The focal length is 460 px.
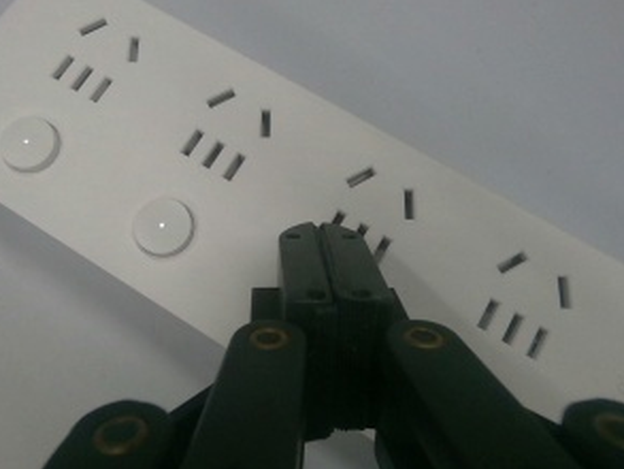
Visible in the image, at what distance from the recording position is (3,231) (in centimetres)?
13.6

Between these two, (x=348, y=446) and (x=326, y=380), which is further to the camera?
(x=348, y=446)

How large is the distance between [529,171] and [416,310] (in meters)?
0.075

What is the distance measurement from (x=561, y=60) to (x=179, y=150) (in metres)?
0.134

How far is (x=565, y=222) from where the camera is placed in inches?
6.04

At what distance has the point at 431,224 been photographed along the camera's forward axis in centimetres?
11.5

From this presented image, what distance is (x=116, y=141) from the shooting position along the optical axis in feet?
0.371

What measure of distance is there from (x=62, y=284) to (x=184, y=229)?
0.055 metres

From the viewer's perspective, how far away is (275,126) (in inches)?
4.62

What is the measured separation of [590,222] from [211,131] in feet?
0.397

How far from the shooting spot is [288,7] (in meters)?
0.162

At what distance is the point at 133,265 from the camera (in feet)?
0.352

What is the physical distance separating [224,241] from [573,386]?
3.38 inches

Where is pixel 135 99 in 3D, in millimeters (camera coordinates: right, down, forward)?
(-46, -35, 116)

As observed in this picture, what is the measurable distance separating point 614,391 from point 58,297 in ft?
0.483

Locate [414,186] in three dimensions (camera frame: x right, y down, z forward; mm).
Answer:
(25, -12, 117)

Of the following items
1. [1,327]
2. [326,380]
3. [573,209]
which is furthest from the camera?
[573,209]

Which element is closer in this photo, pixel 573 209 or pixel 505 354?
pixel 505 354

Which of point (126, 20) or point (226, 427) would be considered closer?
point (226, 427)

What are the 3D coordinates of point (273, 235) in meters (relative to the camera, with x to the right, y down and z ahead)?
(-0.009, 0.000, 0.111)

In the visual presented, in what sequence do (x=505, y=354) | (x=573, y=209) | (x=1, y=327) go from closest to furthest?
(x=505, y=354) < (x=1, y=327) < (x=573, y=209)

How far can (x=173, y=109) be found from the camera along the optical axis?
0.381 ft

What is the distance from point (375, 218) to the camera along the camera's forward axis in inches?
4.50
